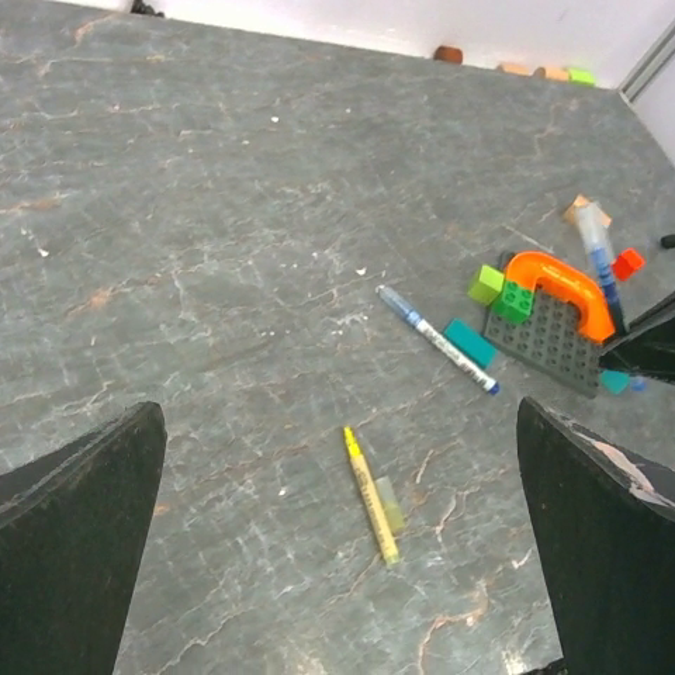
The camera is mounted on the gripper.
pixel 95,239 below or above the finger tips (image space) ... above
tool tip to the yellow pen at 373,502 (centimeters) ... 30.7
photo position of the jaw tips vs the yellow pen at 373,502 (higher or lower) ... higher
